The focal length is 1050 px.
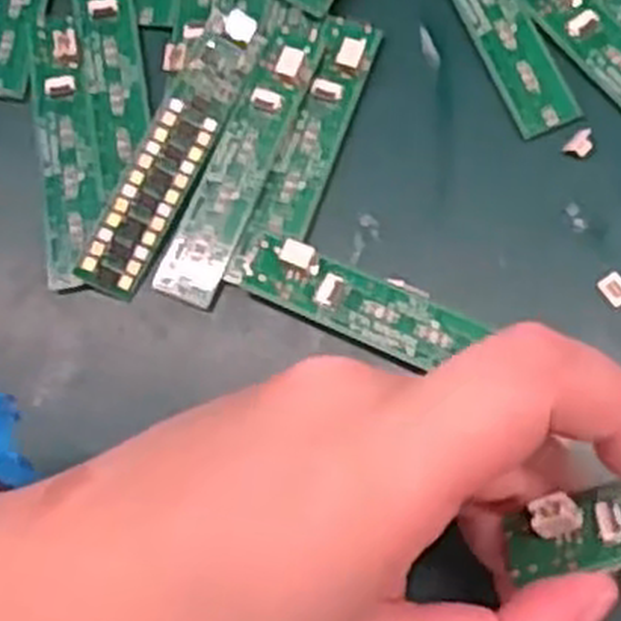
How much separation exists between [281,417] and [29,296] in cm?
12.6

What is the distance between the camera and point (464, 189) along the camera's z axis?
284 mm

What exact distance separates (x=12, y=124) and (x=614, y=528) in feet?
0.660

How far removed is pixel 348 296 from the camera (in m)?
0.274

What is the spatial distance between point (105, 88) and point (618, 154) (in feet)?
0.481

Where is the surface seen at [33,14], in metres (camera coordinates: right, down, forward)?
(-0.083, -0.089, 0.311)

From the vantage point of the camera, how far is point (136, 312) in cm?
28.9

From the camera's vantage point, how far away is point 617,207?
0.911 ft

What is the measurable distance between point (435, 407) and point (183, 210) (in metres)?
0.135

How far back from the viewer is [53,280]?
11.50 inches

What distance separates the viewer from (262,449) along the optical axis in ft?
0.625

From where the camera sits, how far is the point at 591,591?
20.4cm

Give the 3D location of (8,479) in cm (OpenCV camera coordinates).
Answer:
(-6.5, 3.6, 23.3)

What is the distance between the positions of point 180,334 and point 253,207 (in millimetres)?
40

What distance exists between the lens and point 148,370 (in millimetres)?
286

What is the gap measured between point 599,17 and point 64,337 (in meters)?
0.174

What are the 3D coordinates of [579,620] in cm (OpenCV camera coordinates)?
(5.1, 5.8, 20.1)

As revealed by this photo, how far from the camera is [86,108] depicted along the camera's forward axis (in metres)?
0.301
